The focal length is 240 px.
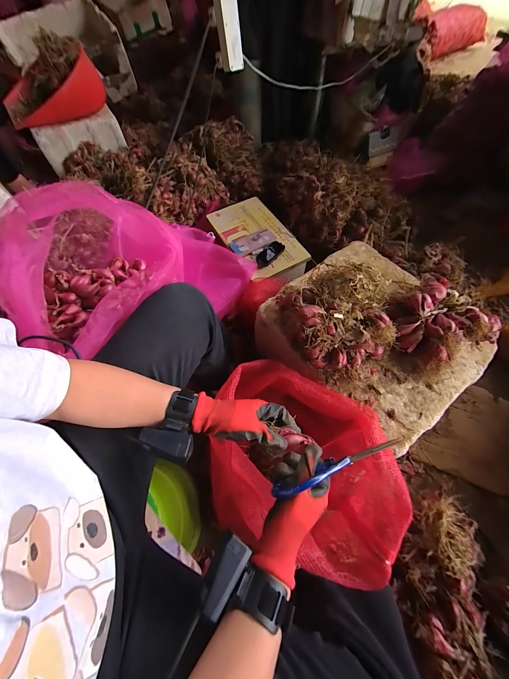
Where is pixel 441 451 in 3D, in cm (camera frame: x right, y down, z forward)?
(57.6, 34.6, 74.0)

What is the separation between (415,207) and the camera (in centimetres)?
105.9

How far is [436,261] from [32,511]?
1.087m

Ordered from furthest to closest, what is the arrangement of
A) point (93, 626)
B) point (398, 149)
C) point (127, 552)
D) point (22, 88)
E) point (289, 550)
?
point (398, 149), point (22, 88), point (127, 552), point (289, 550), point (93, 626)

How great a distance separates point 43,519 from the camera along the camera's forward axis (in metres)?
0.220

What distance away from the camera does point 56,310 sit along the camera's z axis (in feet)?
1.598

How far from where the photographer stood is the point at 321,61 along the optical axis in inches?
44.66

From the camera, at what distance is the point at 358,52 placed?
3.588ft

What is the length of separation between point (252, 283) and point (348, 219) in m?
0.505

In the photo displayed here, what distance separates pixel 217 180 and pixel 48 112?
0.828m

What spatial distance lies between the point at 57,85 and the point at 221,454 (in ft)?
5.448

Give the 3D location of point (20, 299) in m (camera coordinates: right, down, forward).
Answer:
(-0.370, -0.063, 0.381)

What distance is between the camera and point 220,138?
116.1 centimetres

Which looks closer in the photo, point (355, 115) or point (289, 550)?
point (289, 550)

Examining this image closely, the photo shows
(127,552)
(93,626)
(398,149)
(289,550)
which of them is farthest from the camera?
(398,149)

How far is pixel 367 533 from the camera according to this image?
1.279 ft

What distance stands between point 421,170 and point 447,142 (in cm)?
17.3

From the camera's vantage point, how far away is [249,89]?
3.897 feet

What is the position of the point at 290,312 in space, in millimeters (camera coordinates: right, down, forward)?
(77, -60, 521)

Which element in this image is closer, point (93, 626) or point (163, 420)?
point (93, 626)

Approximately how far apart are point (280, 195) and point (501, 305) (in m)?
0.998

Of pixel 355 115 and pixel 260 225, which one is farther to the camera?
pixel 355 115

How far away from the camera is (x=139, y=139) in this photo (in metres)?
1.268
